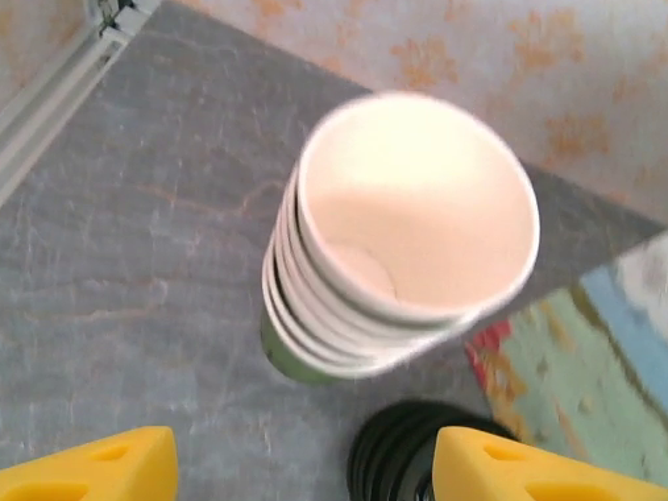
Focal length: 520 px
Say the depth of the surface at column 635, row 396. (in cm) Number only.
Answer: 25.7
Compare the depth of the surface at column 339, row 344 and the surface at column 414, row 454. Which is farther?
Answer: surface at column 414, row 454
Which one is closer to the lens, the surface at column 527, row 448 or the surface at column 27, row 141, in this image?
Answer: surface at column 527, row 448
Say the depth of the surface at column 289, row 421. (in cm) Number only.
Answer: 32.6
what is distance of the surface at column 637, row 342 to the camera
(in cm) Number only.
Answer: 24.9
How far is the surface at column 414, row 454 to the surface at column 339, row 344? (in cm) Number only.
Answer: 9.4
